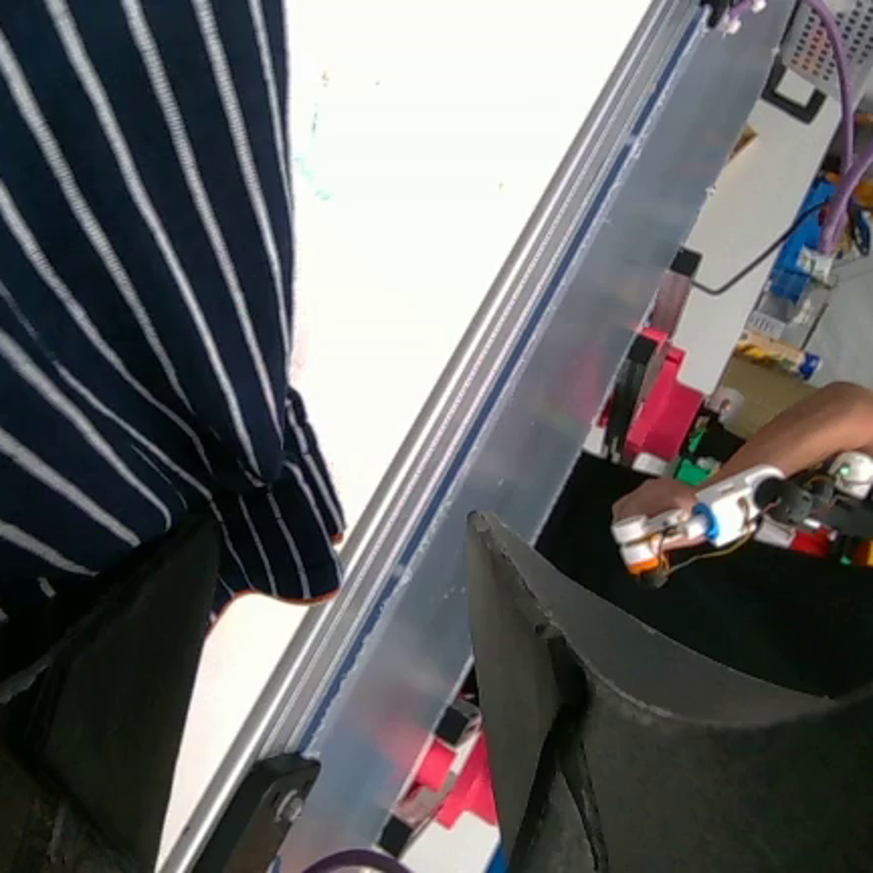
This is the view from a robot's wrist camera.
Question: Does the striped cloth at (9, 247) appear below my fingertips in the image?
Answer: No.

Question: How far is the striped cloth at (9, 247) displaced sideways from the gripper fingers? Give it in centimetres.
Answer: Left by 2.8 centimeters.

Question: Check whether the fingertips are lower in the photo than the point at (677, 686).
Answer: No.

